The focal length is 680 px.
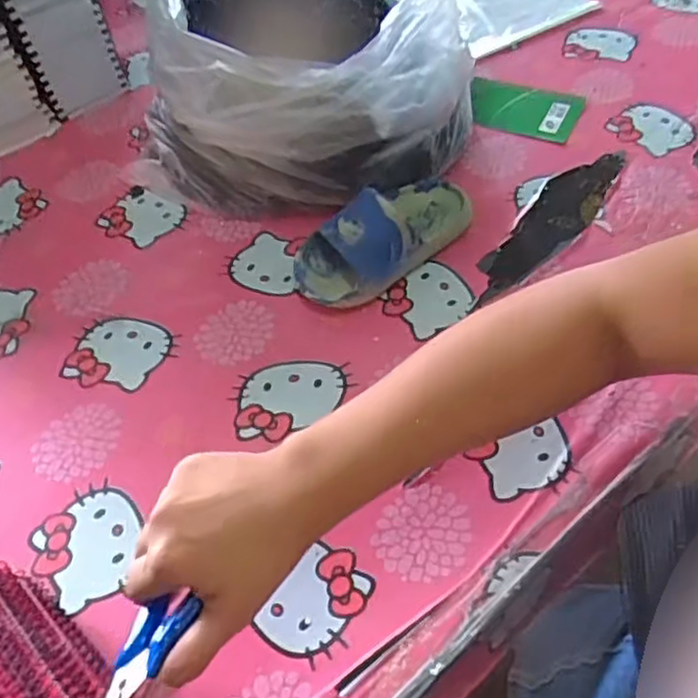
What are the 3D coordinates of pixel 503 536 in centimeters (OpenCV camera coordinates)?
(10.3, 12.4, 45.5)

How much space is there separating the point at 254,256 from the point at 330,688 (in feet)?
1.206

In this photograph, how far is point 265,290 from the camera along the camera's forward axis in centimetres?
61.3

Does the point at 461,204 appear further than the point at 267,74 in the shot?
Yes

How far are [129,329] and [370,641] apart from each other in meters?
0.331

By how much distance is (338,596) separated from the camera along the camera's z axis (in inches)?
17.63

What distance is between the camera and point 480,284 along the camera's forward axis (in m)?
0.585

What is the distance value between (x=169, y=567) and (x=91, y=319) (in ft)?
1.099

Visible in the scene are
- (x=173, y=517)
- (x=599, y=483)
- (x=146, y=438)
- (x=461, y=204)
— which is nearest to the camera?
(x=173, y=517)

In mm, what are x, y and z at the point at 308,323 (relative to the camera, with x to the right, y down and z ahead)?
(-34, -22, 580)

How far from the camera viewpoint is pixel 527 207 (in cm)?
63.6

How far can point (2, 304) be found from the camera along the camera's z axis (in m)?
0.636

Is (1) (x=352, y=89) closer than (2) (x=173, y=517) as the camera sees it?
No

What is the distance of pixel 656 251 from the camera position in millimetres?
350

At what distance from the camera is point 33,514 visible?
1.665 feet

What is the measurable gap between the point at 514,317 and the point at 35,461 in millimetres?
384

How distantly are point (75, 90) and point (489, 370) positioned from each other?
0.658 meters

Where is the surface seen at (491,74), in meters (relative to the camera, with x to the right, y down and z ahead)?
(0.166, -0.319, 0.773)

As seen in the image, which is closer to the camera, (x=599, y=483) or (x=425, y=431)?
(x=425, y=431)

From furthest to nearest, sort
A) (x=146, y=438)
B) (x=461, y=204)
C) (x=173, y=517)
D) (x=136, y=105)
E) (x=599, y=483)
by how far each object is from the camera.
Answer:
(x=136, y=105)
(x=461, y=204)
(x=146, y=438)
(x=599, y=483)
(x=173, y=517)

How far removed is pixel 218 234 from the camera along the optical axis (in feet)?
2.156

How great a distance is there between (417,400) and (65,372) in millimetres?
354

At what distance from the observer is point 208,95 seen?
578mm
